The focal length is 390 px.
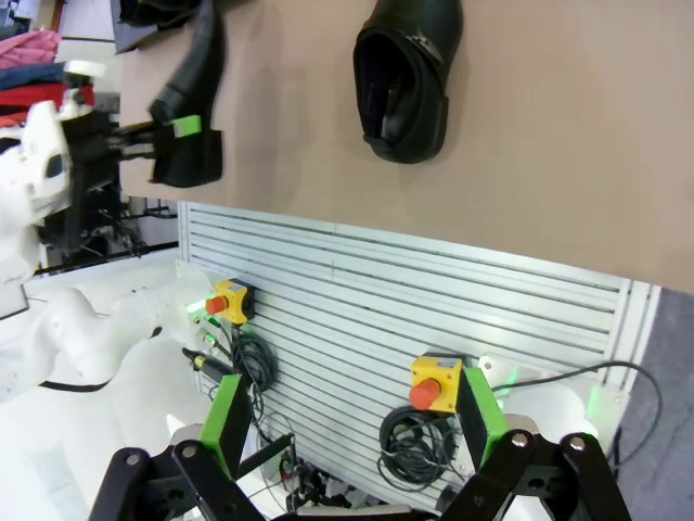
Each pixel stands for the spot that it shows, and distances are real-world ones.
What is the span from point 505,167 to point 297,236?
45.7 cm

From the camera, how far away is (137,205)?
2.546 meters

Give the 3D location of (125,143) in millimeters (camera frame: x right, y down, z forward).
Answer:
(-246, -136, 376)

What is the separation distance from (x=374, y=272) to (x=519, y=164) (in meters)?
0.345

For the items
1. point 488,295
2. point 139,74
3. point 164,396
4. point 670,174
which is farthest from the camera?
point 164,396

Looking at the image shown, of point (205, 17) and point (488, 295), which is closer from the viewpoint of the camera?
point (205, 17)

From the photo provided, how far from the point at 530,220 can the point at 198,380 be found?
40.83 inches

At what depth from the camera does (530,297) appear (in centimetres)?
51.6

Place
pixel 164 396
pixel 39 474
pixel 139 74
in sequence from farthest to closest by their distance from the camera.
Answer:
pixel 164 396, pixel 39 474, pixel 139 74

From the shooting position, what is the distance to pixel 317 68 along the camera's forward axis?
484 millimetres

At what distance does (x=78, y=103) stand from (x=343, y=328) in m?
0.571

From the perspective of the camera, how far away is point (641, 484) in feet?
3.319

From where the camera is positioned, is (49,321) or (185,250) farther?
(185,250)

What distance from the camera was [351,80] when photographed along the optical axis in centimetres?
45.8

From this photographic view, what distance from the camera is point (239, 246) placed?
2.829ft

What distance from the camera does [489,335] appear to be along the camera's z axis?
564 millimetres

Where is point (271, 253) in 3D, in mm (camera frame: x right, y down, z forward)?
(-155, -27, 805)

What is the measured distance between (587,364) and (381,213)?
1.190ft

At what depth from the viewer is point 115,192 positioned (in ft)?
9.027

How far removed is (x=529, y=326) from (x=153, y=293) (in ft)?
2.534

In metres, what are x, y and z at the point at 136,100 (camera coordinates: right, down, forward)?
(-0.500, -0.394, 0.787)

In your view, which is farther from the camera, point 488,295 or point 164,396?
point 164,396

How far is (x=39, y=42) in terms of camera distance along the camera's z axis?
4.042ft
